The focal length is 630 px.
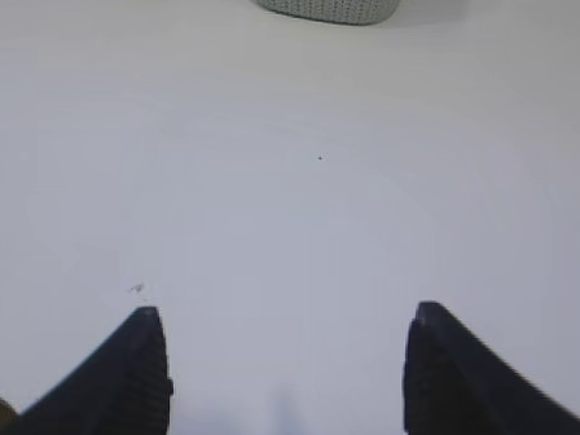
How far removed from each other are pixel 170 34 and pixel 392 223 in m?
0.239

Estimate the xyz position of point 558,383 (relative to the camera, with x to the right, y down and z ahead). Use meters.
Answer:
(0.142, 0.088, 0.344)

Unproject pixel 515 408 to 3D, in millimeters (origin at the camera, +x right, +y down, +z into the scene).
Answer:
(29, 25, 85)

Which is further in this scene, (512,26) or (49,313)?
(512,26)

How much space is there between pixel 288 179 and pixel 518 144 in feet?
0.542

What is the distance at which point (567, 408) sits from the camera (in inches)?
13.26

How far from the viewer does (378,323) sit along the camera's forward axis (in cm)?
36.0

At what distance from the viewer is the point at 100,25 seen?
500 millimetres

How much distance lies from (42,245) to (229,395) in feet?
0.479

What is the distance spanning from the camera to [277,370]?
0.341 meters

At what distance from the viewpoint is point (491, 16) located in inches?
20.80

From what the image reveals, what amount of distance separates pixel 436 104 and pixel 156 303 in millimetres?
249

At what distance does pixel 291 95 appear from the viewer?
46.3cm

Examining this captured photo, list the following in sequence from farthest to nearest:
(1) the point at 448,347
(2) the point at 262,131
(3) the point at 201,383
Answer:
(2) the point at 262,131, (3) the point at 201,383, (1) the point at 448,347

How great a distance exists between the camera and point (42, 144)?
1.395 ft

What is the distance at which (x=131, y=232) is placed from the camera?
0.388 m

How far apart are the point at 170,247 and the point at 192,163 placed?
0.221 ft

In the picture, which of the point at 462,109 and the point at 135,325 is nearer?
the point at 135,325

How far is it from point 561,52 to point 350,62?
17.0 centimetres

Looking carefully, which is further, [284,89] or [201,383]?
[284,89]

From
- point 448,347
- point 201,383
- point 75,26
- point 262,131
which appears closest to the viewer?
point 448,347

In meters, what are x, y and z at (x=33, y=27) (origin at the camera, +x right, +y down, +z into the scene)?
(-0.201, -0.149, 0.494)

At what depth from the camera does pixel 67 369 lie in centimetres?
33.7
